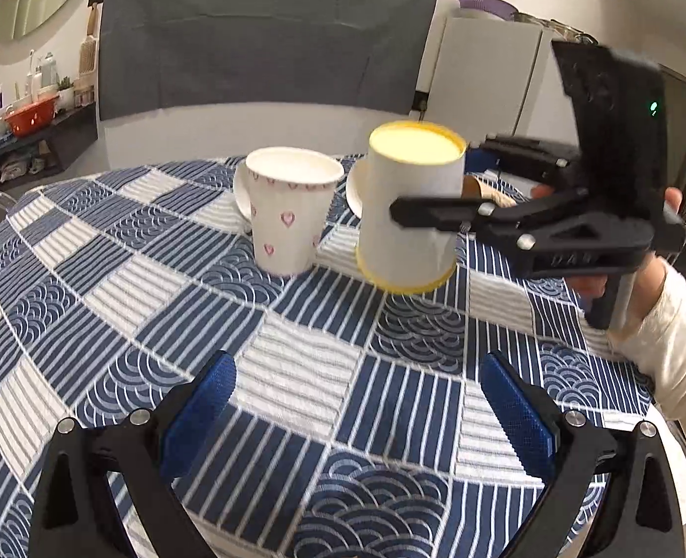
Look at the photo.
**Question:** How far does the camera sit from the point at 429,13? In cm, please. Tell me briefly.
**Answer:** The point at 429,13 is at a depth of 78.5 cm.

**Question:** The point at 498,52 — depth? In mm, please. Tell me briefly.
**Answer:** The point at 498,52 sits 679 mm from the camera.

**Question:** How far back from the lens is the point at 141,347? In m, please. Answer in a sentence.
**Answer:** Along the camera's viewing axis, the point at 141,347 is 0.171 m out.

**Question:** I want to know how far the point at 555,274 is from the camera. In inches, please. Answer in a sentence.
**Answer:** Along the camera's viewing axis, the point at 555,274 is 4.1 in out.

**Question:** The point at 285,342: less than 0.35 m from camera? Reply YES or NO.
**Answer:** YES

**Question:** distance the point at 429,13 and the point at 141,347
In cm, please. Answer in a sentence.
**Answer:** In the real scene, the point at 429,13 and the point at 141,347 are separated by 129.9 cm, point to point.

